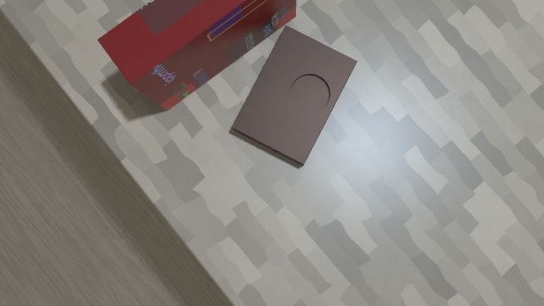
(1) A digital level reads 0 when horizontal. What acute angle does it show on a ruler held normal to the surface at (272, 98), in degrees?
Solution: 90
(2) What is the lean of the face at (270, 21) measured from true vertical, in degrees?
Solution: 0
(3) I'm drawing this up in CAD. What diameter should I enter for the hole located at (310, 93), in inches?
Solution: 1.5
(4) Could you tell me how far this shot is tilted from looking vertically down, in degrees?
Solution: 6
